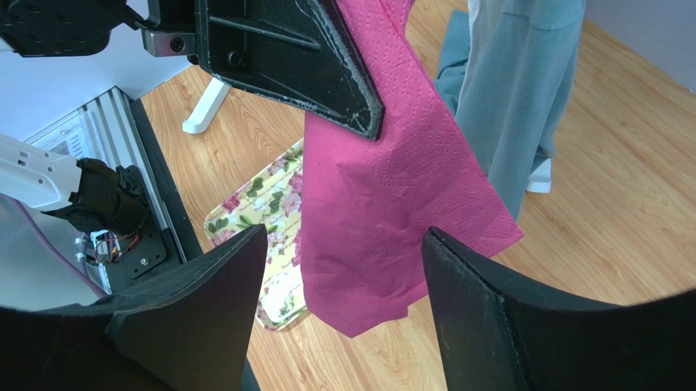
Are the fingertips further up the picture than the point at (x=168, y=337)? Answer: yes
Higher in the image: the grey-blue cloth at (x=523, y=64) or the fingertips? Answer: the grey-blue cloth at (x=523, y=64)
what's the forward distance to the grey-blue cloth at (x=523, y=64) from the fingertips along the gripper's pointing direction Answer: ~11.0 centimetres
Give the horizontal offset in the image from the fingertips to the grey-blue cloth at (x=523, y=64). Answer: 10.7 centimetres right
